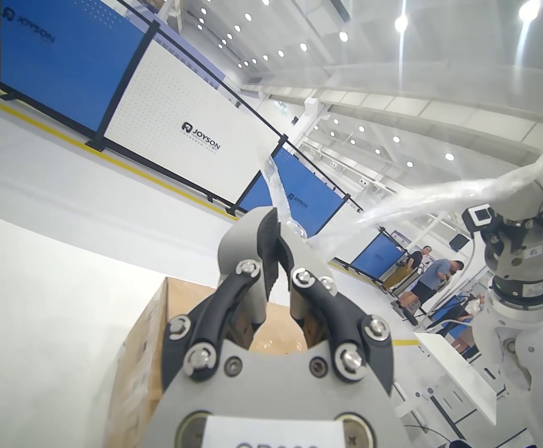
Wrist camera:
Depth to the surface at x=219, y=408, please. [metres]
0.05m

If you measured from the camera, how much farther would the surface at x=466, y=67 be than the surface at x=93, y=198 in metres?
2.34m

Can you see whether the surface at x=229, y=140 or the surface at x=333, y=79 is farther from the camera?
the surface at x=333, y=79

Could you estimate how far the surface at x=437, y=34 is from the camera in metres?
3.55m

